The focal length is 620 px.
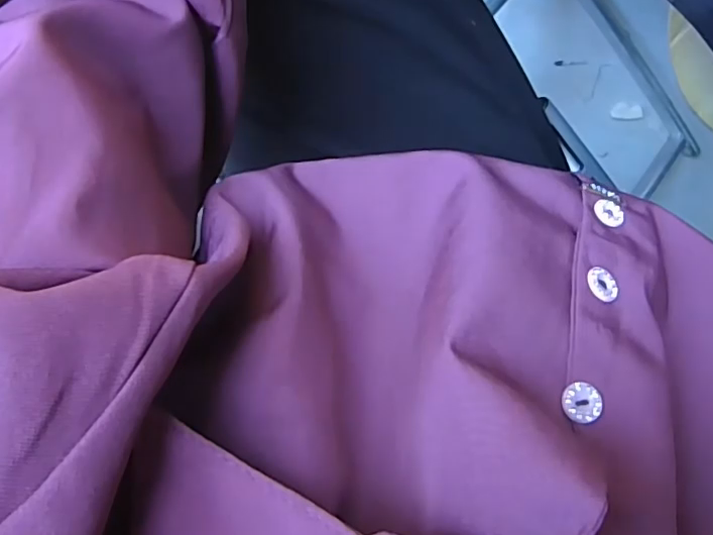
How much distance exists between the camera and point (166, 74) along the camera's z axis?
209 millimetres

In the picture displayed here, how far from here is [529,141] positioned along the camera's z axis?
33.6cm

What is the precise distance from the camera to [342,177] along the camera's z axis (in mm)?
226

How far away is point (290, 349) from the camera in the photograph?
0.165 metres

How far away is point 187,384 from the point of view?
0.150 meters

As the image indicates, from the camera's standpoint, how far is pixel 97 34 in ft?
0.599
